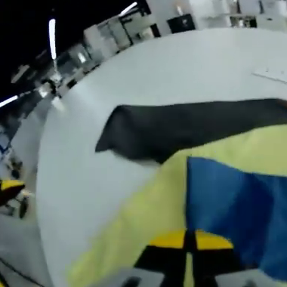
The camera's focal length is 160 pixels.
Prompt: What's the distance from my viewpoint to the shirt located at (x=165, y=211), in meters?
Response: Around 0.16 m.

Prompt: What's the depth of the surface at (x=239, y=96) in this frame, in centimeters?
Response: Roughly 23 cm from the viewpoint.

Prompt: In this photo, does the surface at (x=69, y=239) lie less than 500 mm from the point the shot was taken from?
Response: Yes

